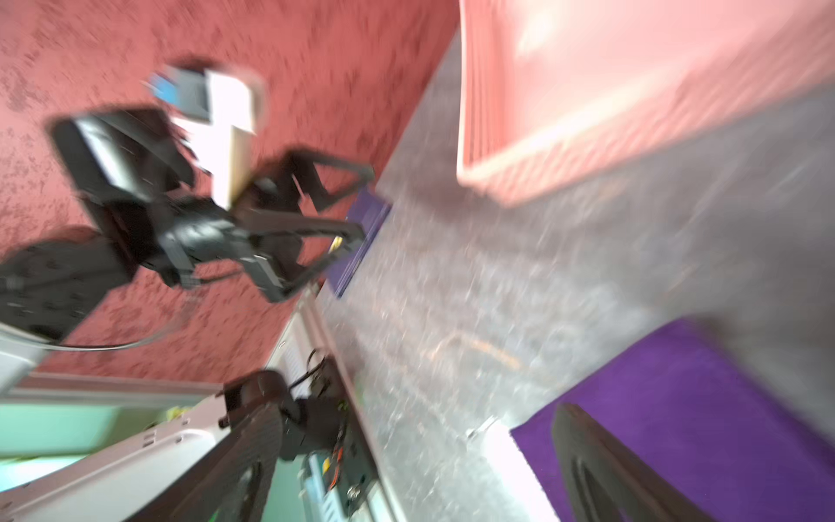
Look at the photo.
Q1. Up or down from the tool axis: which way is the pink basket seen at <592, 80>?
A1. up

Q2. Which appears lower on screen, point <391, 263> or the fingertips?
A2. The fingertips

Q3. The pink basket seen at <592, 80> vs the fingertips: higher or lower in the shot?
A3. Higher

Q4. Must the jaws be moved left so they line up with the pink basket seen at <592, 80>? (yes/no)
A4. No

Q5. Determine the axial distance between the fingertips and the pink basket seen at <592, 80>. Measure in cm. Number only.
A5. 28.1

